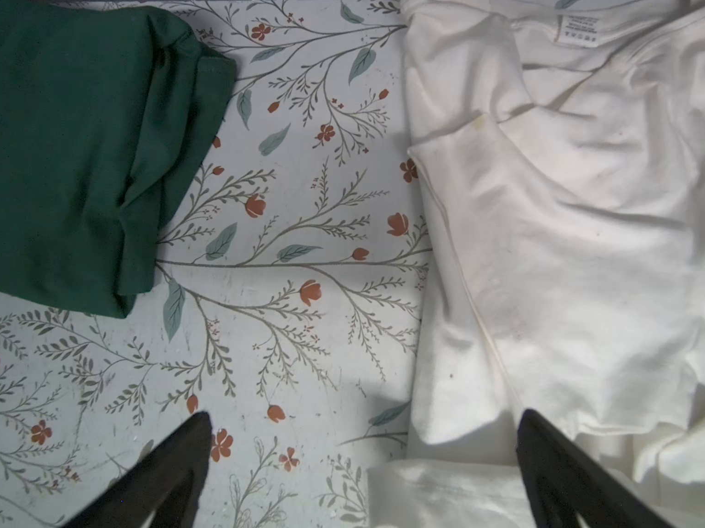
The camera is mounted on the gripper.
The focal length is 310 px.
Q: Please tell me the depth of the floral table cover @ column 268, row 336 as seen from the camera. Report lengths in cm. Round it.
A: It's roughly 21 centimeters from the lens.
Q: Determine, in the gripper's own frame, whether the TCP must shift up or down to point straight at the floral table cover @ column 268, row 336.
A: You'd move down.
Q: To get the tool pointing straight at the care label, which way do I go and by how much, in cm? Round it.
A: Just 17 centimeters right and 13 centimeters up.
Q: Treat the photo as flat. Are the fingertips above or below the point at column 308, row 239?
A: In the photo, the fingertips are below the point at column 308, row 239.
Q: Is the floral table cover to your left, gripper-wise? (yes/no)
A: Yes.
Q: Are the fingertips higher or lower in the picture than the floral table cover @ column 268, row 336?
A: In the picture, the fingertips appear lower than the floral table cover @ column 268, row 336.
